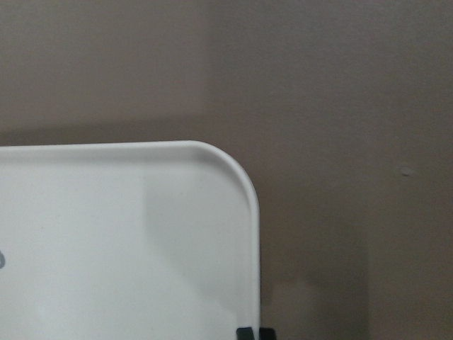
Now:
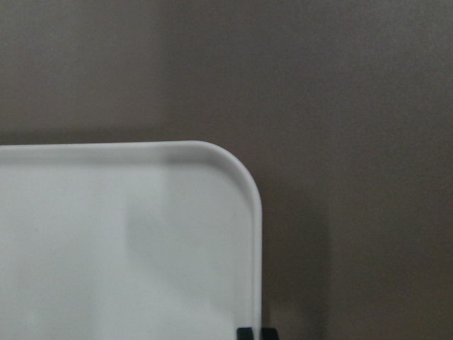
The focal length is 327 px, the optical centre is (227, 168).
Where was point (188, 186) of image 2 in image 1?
out of view
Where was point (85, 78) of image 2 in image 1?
out of view
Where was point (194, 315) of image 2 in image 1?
out of view
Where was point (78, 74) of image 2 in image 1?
out of view
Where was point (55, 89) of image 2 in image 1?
out of view
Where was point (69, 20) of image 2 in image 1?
out of view
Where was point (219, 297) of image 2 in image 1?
out of view
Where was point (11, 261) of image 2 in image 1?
out of view
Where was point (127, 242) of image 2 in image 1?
out of view
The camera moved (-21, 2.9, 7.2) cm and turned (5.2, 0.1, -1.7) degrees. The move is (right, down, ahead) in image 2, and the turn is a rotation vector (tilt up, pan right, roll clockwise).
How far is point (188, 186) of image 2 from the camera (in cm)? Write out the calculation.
Same point in image 1: out of view, so can't triangulate
Depth ≈ 18.7 cm
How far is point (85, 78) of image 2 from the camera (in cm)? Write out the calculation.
Same point in image 1: out of view, so can't triangulate
Depth ≈ 21.1 cm
